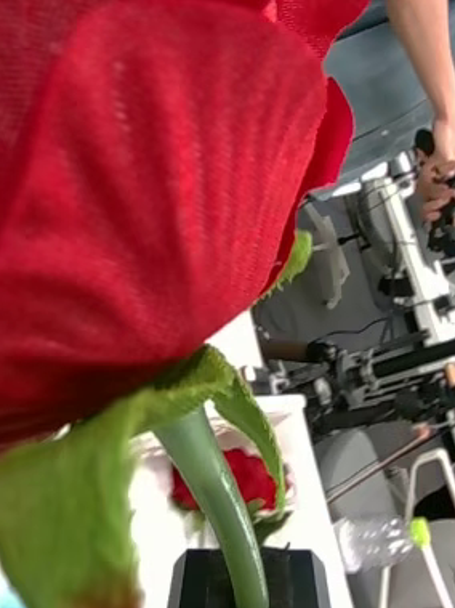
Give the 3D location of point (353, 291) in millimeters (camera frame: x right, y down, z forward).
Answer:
(818, -87, 4069)

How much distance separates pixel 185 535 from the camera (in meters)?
0.70

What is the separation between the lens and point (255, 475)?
731mm

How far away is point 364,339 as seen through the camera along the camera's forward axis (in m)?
3.81

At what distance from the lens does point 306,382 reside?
3.773 ft

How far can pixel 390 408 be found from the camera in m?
1.00

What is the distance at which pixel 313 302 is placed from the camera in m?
3.59

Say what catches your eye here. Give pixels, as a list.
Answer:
- red flower (112,63)

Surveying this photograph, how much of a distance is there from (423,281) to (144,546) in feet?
7.61

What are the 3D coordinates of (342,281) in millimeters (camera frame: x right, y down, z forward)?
(687, -138, 3752)

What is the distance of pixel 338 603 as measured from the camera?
74.3 cm

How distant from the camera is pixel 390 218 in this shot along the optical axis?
309.4 cm
